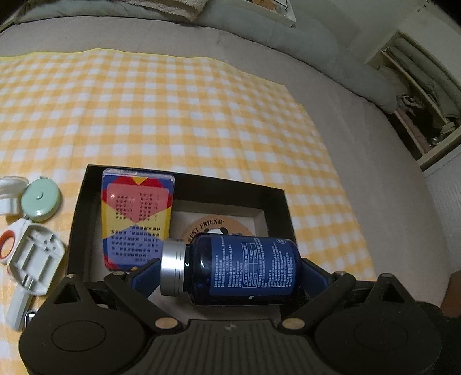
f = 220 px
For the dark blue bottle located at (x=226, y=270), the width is 4.5 centimetres.
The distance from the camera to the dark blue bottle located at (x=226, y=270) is 12.2 centimetres.
